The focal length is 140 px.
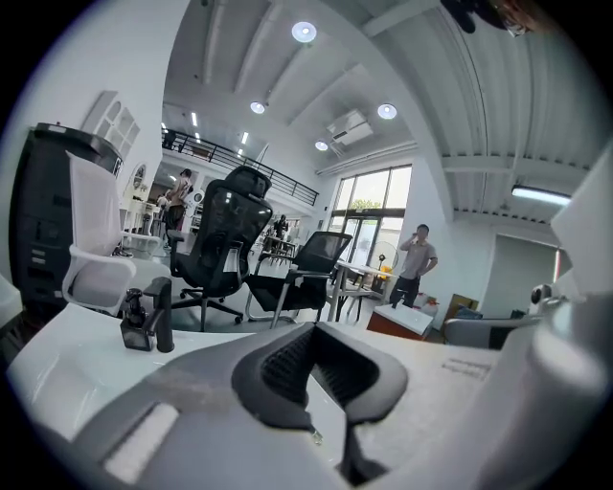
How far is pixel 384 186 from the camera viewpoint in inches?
173.72

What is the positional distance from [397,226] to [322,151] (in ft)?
15.634

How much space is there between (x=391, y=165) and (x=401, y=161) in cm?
43.6

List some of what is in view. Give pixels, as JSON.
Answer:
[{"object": "faucet", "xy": [164, 311]}]

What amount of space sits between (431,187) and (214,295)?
4771 millimetres

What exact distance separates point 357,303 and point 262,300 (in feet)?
6.824

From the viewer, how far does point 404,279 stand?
5.911 feet

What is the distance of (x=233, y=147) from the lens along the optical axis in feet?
14.655

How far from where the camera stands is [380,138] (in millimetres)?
3964

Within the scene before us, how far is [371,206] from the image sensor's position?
4.678 metres

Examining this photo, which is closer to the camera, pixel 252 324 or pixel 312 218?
pixel 252 324

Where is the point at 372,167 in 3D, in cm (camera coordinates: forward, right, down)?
(471.6, 232.0, -295.1)

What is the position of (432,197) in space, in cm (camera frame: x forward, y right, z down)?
(293.4, 315.1, -127.9)

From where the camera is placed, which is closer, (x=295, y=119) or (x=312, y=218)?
(x=295, y=119)

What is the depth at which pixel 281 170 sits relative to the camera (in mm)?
5510

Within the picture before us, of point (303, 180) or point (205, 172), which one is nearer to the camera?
point (205, 172)

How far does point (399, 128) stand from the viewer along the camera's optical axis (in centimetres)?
322.4

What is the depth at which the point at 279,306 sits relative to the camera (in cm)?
73.7
